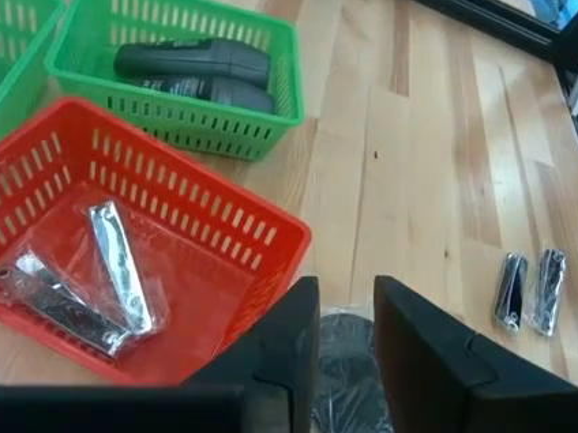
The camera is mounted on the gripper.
<question>To avoid the green basket seen at <126, 11>, does the gripper go right or left?
(A) right (B) left</question>
<answer>A</answer>
<question>Is the red basket seen at <78, 151> farther left than the robot hand?
(A) Yes (B) No</question>
<answer>A</answer>
<question>Does pushing the gripper 15cm ahead make its fingertips overshoot the green basket seen at <126, 11>?
(A) No (B) Yes</question>
<answer>A</answer>
<question>Looking at the picture, is the red basket seen at <78, 151> down or up from the green basket seen at <126, 11>? Just say which.
(A) down (B) up</question>
<answer>A</answer>
